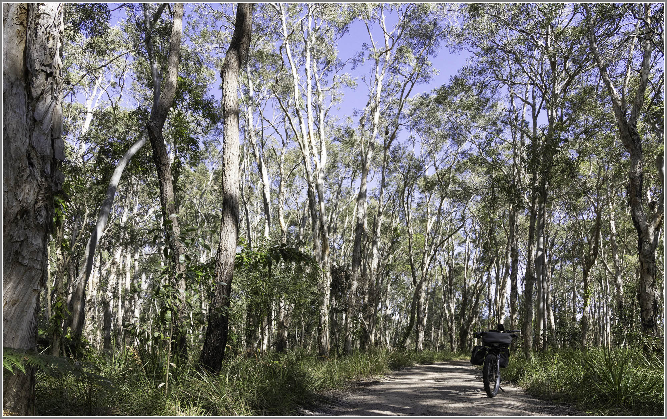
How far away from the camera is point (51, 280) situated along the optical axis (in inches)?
585

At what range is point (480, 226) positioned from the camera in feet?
72.2

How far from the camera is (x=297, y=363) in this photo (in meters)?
6.19

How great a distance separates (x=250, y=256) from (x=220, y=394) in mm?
2246

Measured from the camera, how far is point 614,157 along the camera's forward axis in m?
14.4

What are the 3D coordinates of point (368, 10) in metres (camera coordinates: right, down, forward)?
(1.28, -7.29, 14.27)

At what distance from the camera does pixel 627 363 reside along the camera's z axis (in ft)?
17.0

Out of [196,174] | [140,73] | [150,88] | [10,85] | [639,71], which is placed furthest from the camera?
[196,174]

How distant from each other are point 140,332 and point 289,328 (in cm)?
1597

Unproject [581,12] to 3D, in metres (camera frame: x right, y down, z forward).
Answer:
(5.83, -4.63, 9.12)

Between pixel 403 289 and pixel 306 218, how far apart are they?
19.4 m

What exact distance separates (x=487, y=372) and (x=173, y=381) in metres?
4.56

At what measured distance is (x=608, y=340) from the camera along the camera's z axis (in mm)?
23953

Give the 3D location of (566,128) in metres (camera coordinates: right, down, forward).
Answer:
(6.27, -2.18, 10.46)

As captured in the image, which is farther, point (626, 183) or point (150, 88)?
point (626, 183)

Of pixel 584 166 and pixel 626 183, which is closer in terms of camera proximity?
pixel 626 183

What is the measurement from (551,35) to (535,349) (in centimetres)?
921

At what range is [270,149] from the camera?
23234 mm

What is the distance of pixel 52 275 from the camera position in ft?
52.8

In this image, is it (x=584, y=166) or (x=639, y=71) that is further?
(x=584, y=166)

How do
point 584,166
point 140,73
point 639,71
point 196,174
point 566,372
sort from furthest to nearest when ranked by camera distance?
point 196,174, point 584,166, point 140,73, point 639,71, point 566,372

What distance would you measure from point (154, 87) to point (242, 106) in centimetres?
1110

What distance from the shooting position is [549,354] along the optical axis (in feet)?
28.0
